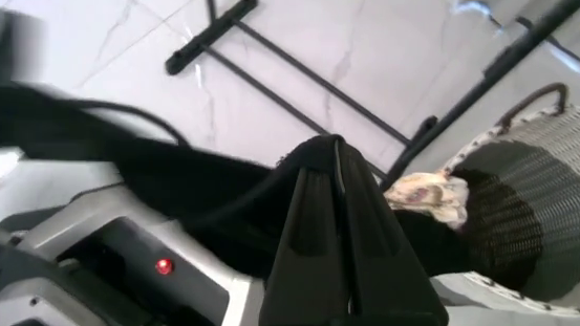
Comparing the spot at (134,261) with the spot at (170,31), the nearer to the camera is the spot at (134,261).
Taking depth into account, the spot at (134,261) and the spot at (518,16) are 140 cm apart.
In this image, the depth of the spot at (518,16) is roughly 116 cm.
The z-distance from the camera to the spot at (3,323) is 36 cm.
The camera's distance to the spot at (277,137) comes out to 101 cm.
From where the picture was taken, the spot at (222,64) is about 107 cm away.
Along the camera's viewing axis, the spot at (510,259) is 85 cm out.
